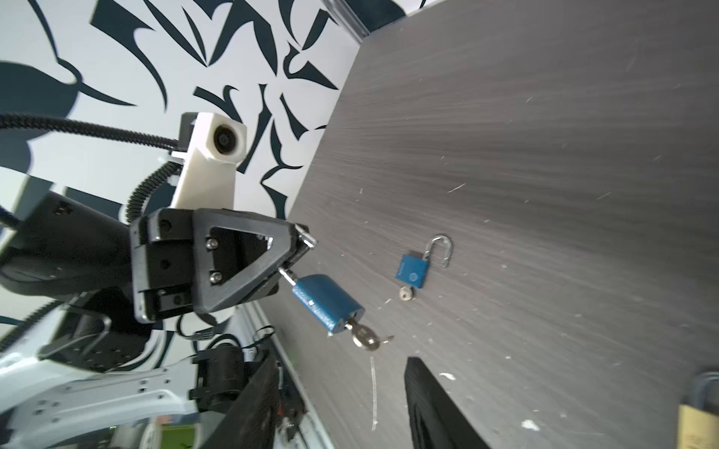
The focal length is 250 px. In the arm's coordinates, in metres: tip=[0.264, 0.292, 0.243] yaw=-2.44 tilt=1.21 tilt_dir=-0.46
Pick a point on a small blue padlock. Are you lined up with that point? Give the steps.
Small blue padlock: pixel (413, 267)
Going straight down, the gripper lands at: (522, 383)
Gap right in the picture: about -0.080 m
Gap up in the picture: about 0.128 m
Picture right, in the arm's axes = (cos(yaw), sin(yaw)) = (cos(-2.44), sin(-2.44)) = (-0.764, -0.645)
Picture up, in the arm's axes = (-sin(yaw), cos(yaw)) = (0.645, -0.764)
Move = gap right * picture right + gap up * picture up = -0.080 * (-0.764, -0.645) + 0.128 * (0.645, -0.764) = (0.144, -0.046) m
Goal = tip + move = (0.264, 0.292) + (0.144, -0.046) = (0.408, 0.246) m
Length of the move = sqrt(0.144^2 + (-0.046)^2) = 0.151 m
Lined up (within 0.02 m)? 0.151 >= 0.02, so no
